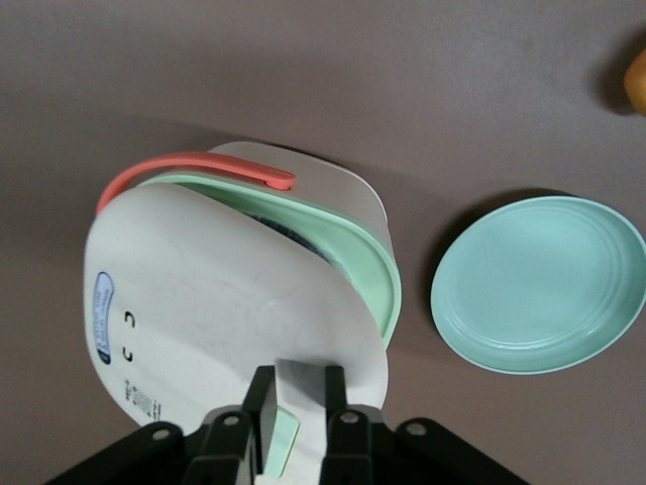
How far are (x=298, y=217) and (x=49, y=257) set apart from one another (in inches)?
14.64

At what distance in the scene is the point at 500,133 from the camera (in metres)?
0.340

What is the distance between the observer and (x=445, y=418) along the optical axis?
48.0cm

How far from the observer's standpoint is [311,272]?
6.55 inches

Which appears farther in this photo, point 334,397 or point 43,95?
point 43,95

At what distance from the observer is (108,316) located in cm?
20.7

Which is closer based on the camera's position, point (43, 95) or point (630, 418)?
point (43, 95)

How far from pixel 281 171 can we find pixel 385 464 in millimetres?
178

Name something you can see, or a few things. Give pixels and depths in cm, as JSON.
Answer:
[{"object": "rice cooker", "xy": [223, 293], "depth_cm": 17.0}, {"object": "blue oval sticker", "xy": [102, 315], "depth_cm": 20.9}, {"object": "small pale green button", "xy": [284, 445], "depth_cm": 16.1}, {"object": "pale green plate", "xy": [540, 288], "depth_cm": 39.0}]

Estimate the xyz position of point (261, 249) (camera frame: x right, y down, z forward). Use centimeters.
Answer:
(-2.9, 0.3, 17.2)

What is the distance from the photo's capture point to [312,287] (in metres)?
0.162

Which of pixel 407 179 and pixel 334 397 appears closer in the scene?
pixel 334 397

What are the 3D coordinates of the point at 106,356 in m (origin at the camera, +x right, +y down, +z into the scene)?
(-0.123, 0.063, 0.214)

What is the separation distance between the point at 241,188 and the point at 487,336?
0.322m

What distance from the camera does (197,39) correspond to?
33.3 centimetres

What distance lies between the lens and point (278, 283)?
0.536ft

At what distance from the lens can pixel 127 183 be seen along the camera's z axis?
236 millimetres

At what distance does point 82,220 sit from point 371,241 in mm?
349
